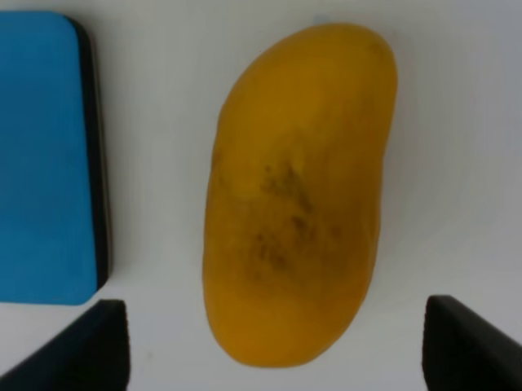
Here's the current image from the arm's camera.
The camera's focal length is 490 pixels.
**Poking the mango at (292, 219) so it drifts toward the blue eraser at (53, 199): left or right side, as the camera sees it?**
right

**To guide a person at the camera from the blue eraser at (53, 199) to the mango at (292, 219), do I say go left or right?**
right

